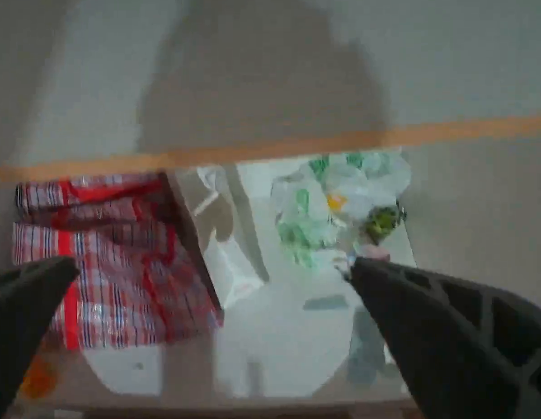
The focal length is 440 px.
Compare pixel column 235, row 32 with pixel column 437, row 201: which one is closer to the camera?
A) pixel column 235, row 32 B) pixel column 437, row 201
-> A)
Guess how far pixel column 293, row 223 is from the lens.
A) 596 cm B) 188 cm C) 335 cm D) 105 cm
-> D)
Of pixel column 107, row 89 and pixel column 90, row 275, which is a longer way from the camera?
A) pixel column 107, row 89 B) pixel column 90, row 275
-> B)
i need the depth for pixel column 256, row 177
A) 14 cm B) 27 cm C) 110 cm D) 55 cm
-> C)
How long would a straight line from pixel column 256, row 177 to pixel column 437, row 201 be?
A) 43 cm B) 22 cm
-> A)
Straight-line distance, pixel column 267, row 345 to pixel column 293, row 223?
A) 28 cm B) 44 cm
-> A)
how far is pixel column 107, row 89 from pixel column 90, row 275 in real life
A) 32 cm B) 139 cm C) 288 cm D) 67 cm
-> D)
